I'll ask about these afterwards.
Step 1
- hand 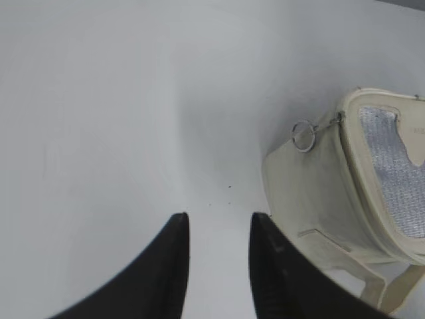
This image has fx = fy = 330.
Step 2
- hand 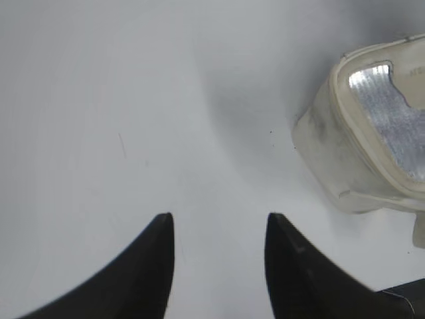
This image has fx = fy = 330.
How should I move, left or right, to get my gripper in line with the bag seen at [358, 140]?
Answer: right
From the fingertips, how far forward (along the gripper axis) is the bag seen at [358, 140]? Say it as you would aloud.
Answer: sixteen centimetres
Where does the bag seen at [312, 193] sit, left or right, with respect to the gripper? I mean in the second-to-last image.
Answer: right
